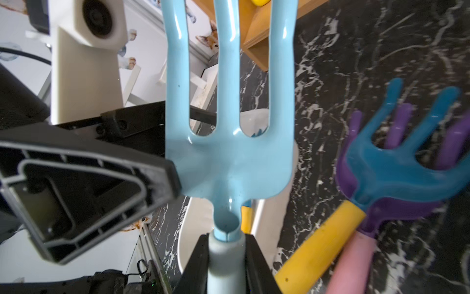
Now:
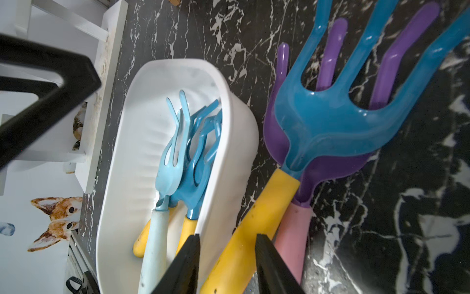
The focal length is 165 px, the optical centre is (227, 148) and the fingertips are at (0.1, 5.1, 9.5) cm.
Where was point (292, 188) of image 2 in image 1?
[358, 217]
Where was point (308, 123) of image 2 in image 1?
[376, 172]
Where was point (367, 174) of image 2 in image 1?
[433, 223]
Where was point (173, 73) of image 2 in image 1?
[255, 118]
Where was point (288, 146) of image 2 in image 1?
[356, 186]
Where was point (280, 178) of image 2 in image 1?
[348, 208]
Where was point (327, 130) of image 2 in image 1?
[393, 179]
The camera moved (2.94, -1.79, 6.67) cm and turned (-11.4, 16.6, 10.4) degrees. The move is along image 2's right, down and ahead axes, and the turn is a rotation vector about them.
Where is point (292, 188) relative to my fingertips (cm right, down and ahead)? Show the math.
Match in image 1: (358, 217)
Lens distortion: small, but non-square pixels can throw off triangulation
Depth ~ 10.9 cm
Right of the camera = (x - centre x) * depth / focal length = (292 - 227) * 10.9 / 165 = 4.3 cm
Down from the camera = (y - centre y) * depth / focal length = (188 - 148) * 10.9 / 165 = 2.6 cm
Offset = (right, down, depth) - fingertips = (4.3, 2.6, 10.9) - (0.1, 5.1, 9.5) = (4.2, -2.5, 1.4) cm
Is that point where the fingertips would close? no
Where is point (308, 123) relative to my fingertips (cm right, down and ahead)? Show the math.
Match in image 1: (376, 172)
Lens distortion: small
Corrected for the turn = (376, 172) rotated by (11.4, -16.6, -10.4) degrees = (305, 119)
Parallax in y = 119 - 123 = -4 px, too small to triangulate
Depth ~ 12.0 cm
Right of the camera = (x - centre x) * depth / focal length = (308 - 227) * 12.0 / 165 = 5.9 cm
Down from the camera = (y - centre y) * depth / focal length = (123 - 148) * 12.0 / 165 = -1.8 cm
Offset = (right, down, depth) - fingertips = (5.9, -1.8, 12.0) - (0.1, 5.1, 9.5) = (5.8, -6.9, 2.5) cm
Is that point where the fingertips would close? no
